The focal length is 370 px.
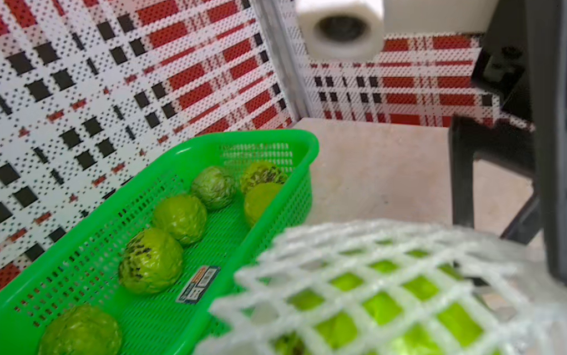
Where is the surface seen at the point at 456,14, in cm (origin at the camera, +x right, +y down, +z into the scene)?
(6.8, -6.0, 13.4)

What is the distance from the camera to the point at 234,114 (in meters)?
0.79

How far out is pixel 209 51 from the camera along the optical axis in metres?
0.73

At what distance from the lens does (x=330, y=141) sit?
27.94 inches

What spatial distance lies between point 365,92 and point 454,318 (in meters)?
0.73

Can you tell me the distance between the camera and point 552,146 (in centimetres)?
6.7

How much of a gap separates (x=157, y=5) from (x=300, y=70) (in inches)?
11.63

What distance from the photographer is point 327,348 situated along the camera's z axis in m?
0.07

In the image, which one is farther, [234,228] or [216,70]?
[216,70]

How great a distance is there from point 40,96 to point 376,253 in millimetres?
596

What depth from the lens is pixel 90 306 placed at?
0.47 metres

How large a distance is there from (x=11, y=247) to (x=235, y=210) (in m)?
0.27

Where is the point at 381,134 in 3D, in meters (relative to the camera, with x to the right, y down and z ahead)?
(0.185, -0.076, 0.673)

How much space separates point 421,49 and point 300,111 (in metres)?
0.34

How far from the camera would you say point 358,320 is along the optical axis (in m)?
0.07

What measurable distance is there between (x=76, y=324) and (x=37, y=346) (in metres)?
0.06

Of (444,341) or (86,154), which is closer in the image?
(444,341)

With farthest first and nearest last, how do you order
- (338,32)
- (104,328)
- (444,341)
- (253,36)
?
(253,36) > (104,328) > (338,32) > (444,341)

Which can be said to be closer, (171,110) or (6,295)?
(6,295)

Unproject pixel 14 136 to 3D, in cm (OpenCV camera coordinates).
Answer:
(-31.7, -4.8, 56.3)

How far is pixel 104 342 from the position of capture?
460 mm

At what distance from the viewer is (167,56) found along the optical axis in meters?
0.68

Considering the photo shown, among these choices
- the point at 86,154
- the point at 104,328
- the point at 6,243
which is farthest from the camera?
the point at 86,154
